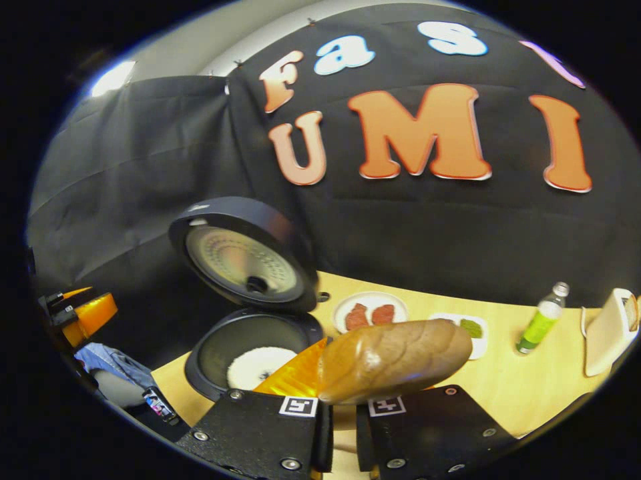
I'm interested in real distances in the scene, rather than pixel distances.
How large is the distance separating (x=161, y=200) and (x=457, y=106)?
1.212 m

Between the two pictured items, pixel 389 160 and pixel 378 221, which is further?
pixel 378 221

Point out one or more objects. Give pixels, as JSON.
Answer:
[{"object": "wooden spoon", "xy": [395, 361]}, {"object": "open rice cooker", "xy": [252, 347]}]

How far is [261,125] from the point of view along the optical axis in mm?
788

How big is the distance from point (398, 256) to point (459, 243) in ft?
0.667

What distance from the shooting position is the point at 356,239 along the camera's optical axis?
0.727m

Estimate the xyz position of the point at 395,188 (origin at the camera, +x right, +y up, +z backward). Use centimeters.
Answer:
(21.1, 16.8, -56.5)

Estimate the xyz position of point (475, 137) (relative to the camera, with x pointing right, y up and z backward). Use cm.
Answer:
(36.4, 29.1, -35.9)

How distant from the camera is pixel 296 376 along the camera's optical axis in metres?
0.092

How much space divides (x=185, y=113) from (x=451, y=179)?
123.4 centimetres

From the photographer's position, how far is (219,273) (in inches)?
13.58

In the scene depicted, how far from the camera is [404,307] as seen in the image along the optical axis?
0.502 meters

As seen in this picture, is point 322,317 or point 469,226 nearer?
point 469,226

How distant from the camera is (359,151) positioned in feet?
1.895

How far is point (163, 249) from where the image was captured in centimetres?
81.9

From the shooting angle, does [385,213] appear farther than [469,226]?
Yes

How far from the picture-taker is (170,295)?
76.3 centimetres

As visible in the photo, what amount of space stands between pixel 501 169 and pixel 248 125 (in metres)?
0.991
